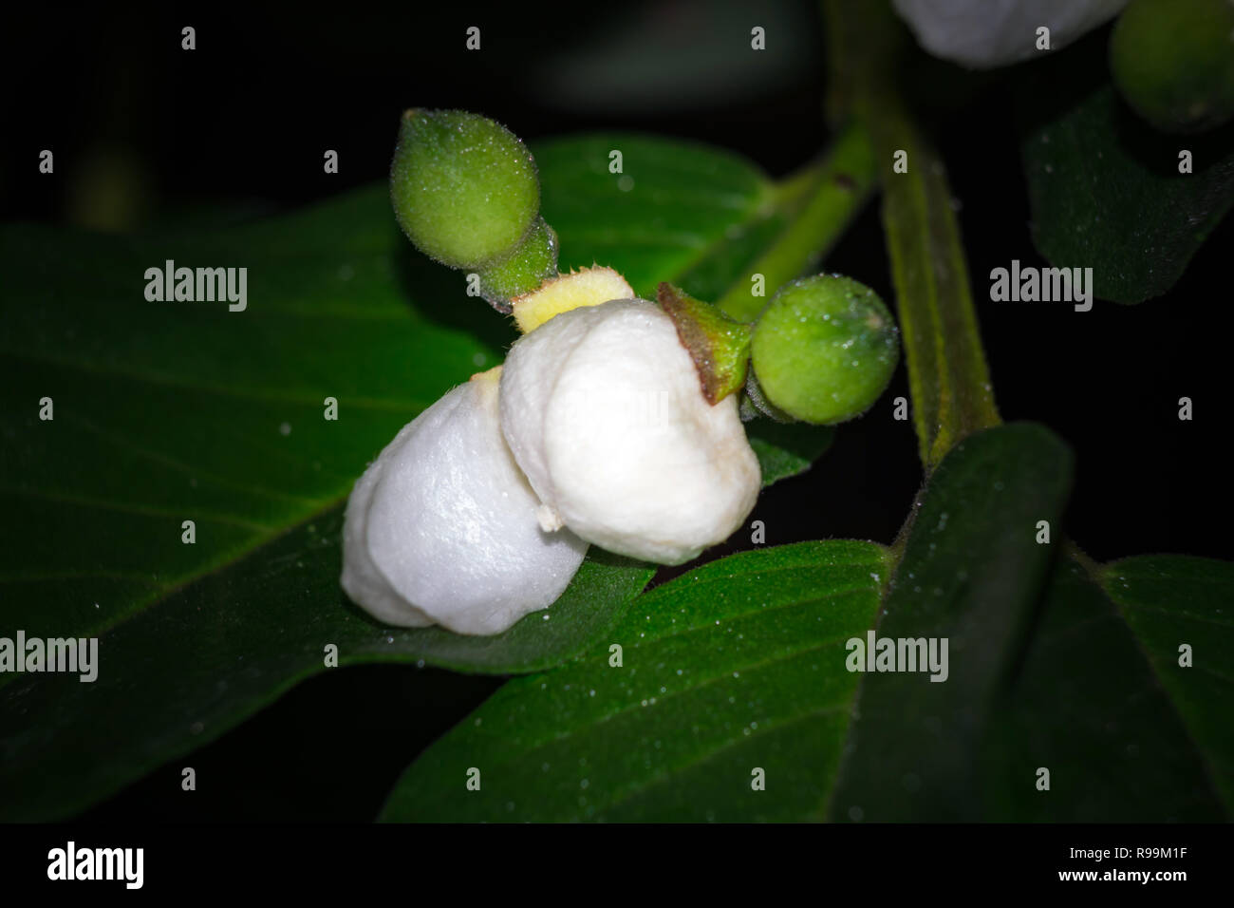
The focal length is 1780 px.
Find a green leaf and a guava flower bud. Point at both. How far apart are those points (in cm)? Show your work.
Green leaf: at (675, 705), depth: about 12.9 cm
Guava flower bud: at (453, 525), depth: about 12.6 cm
Difference across the image: about 2.1 cm
Depth difference = 12.9 - 12.6 = 0.3 cm
Total distance = sqrt(difference across the image^2 + depth difference^2) = sqrt(2.1^2 + 0.3^2) = 2.1 cm
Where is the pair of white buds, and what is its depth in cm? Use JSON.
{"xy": [550, 475], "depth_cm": 12.0}
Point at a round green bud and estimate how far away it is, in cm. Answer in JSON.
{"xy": [461, 187], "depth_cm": 12.5}
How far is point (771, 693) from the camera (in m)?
0.13
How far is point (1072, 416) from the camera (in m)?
0.18
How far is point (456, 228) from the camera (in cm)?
12.7
